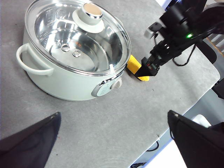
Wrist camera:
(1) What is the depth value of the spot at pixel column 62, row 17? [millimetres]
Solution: Somewhere near 408 mm.
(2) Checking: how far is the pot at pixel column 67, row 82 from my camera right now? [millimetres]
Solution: About 323 mm from the camera.
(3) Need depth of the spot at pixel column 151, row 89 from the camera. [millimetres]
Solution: Close to 570 mm.
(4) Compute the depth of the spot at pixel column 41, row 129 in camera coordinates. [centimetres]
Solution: Roughly 10.0 cm.
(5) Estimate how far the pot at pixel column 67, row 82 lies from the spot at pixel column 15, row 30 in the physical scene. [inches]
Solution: Estimated: 10.8 in.
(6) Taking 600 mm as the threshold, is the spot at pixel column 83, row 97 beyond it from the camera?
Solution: nope
